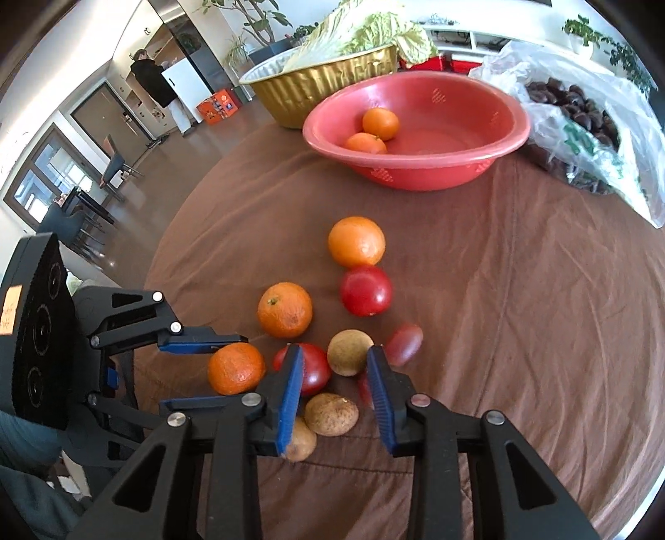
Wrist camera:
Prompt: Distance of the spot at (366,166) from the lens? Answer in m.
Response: About 0.140 m from the camera.

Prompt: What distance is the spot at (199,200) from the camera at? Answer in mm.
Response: Maybe 308 mm.

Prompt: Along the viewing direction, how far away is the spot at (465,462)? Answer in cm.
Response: I'd estimate 9.8 cm.

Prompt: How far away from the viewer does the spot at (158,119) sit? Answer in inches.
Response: About 118.3 in from the camera.

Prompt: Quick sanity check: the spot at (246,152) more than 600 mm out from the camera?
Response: no

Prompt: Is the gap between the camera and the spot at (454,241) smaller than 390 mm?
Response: yes

